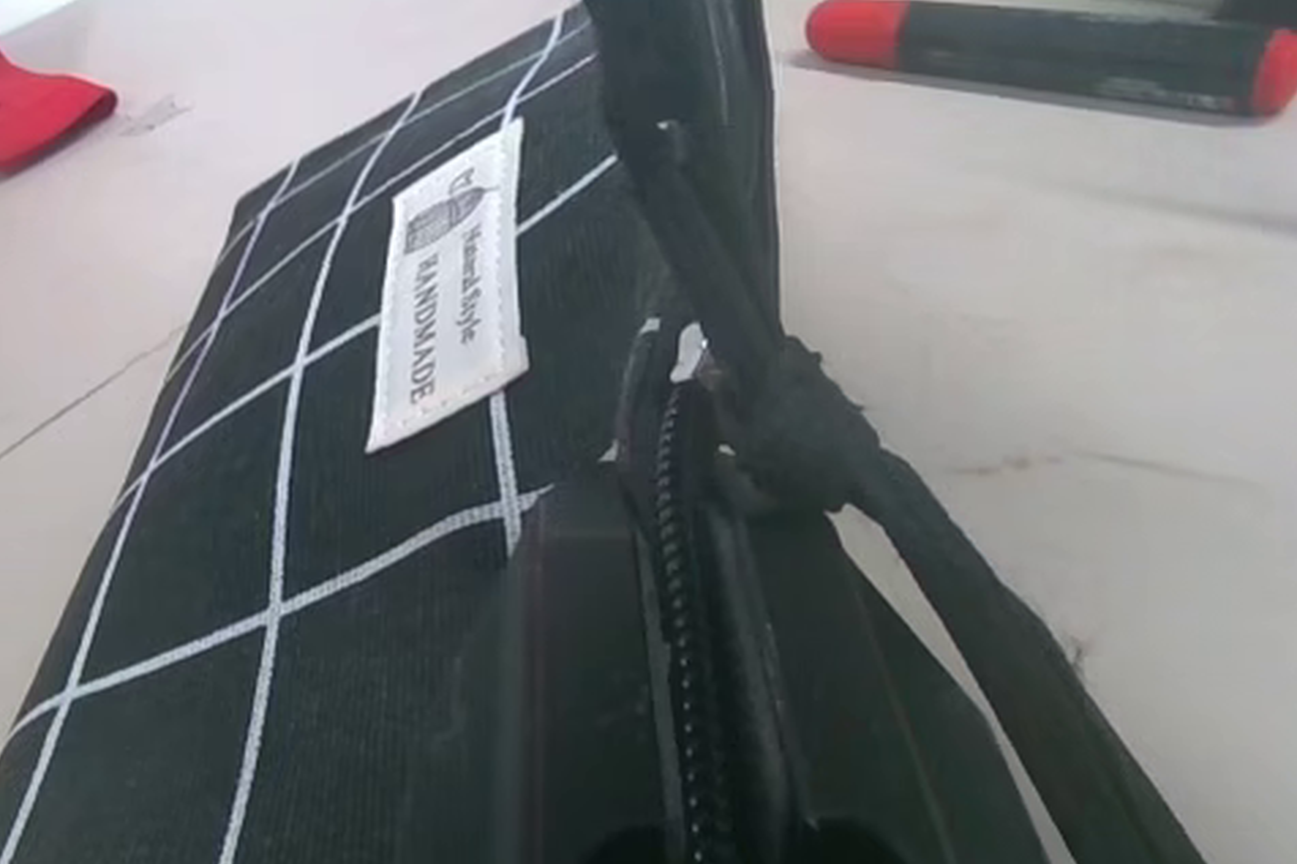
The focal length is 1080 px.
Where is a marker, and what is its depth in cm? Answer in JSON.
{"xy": [1224, 69], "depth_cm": 23.5}
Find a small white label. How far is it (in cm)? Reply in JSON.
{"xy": [448, 301], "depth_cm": 15.9}
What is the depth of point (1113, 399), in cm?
17.1
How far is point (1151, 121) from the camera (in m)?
0.24
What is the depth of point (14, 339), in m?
0.28
